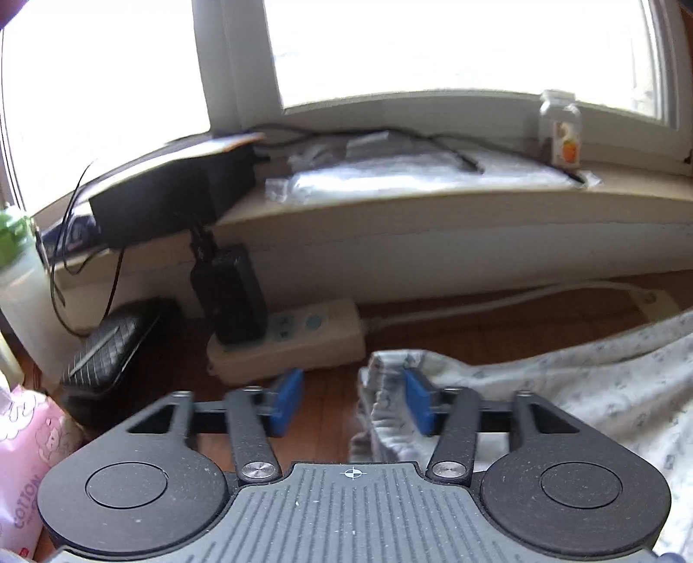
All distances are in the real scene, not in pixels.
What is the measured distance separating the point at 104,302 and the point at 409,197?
13.59 inches

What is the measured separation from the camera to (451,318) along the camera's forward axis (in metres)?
0.282

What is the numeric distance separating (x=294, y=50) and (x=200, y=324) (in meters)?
0.327

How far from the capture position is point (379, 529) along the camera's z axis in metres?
0.046

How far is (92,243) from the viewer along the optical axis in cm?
26.5

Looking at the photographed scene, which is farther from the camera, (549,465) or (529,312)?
(529,312)

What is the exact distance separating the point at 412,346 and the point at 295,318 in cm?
10.0

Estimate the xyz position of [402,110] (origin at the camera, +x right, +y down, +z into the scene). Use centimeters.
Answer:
(5.2, -19.6, 30.2)

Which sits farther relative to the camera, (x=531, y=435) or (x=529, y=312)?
(x=529, y=312)

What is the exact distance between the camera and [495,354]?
9.43 inches

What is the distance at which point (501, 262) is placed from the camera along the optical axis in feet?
0.942

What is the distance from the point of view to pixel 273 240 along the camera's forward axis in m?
0.239

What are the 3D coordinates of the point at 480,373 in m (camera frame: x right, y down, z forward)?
(0.090, 0.057, 0.213)

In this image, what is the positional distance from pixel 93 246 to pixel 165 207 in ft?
0.453

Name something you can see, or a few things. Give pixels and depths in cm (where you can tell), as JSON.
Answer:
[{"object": "black woven pouch", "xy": [108, 347], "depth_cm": 21.1}, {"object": "black adapter", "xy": [230, 299], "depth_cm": 22.2}, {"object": "white power strip", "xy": [295, 342], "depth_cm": 24.2}, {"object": "small bottle", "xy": [561, 130], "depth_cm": 25.1}, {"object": "pink cotton pack", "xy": [22, 455]}]

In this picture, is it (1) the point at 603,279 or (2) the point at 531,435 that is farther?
(1) the point at 603,279

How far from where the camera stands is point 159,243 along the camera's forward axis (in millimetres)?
239

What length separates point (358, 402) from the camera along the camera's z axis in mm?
219
